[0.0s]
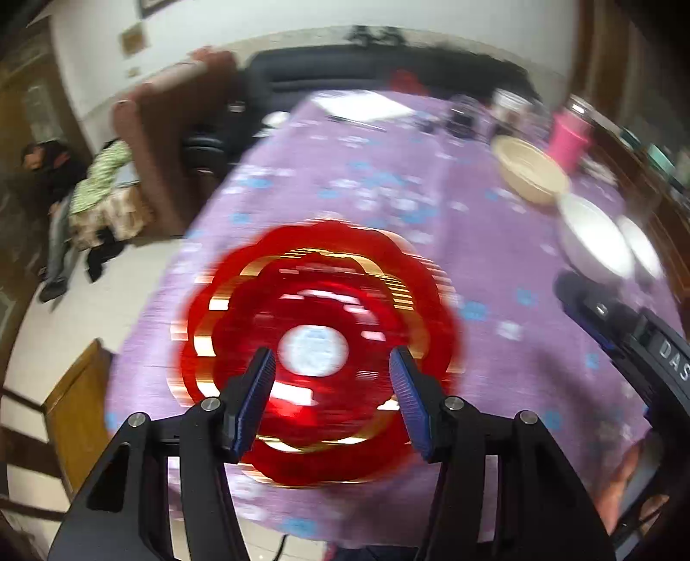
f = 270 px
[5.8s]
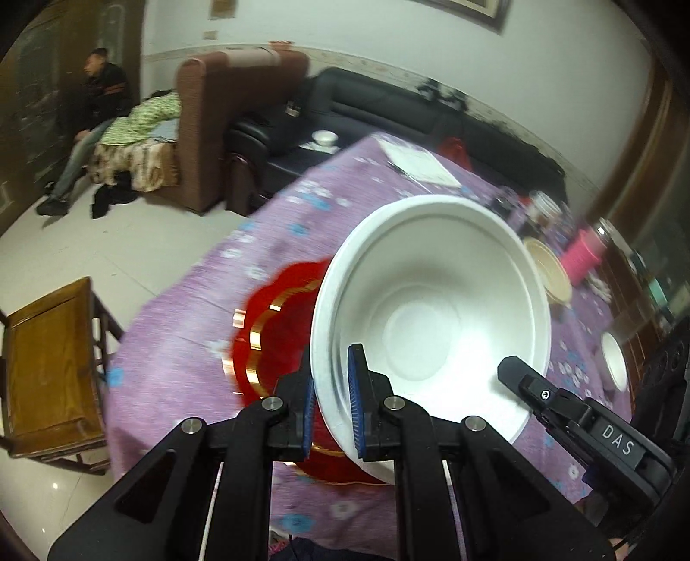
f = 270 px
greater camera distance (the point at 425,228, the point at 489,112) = the point at 489,112
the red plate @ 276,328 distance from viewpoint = 216 millimetres
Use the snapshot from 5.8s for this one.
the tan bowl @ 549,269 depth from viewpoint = 408 millimetres
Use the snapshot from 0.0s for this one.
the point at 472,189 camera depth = 324 millimetres
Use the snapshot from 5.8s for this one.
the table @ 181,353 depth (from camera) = 197 millimetres
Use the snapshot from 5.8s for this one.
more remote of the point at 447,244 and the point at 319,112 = the point at 319,112
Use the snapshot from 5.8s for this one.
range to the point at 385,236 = 137 millimetres
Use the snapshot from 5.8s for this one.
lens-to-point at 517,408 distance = 120 millimetres
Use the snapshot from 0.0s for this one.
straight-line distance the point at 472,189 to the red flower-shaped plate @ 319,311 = 284 millimetres
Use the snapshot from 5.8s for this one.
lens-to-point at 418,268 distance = 159 millimetres
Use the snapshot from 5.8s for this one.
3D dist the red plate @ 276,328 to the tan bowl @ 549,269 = 531 millimetres
